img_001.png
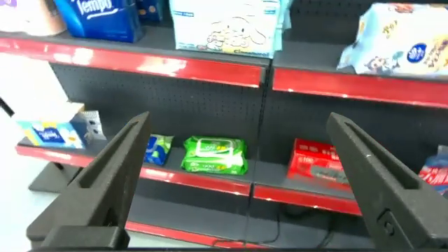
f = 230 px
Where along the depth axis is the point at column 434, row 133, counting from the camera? ~0.677 meters
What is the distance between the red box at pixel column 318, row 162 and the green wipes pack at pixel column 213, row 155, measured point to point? ~0.307 meters
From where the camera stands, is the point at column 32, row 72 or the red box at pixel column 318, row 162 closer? The red box at pixel column 318, row 162
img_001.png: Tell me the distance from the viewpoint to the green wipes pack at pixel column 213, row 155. ~0.706 meters
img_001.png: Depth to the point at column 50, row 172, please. ~1.153 meters
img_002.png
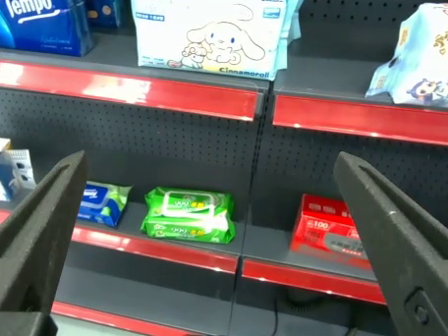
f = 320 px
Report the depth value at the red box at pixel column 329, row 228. ~0.679 meters
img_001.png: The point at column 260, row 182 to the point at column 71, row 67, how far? ~0.730 meters
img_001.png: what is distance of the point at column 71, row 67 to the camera ~0.779 meters
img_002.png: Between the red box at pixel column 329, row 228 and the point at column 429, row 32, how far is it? ~0.395 meters
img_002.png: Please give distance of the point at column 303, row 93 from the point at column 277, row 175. ~0.338 meters
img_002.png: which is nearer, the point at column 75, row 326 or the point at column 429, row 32 The point at column 429, row 32
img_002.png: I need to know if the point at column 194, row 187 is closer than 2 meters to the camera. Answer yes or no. Yes
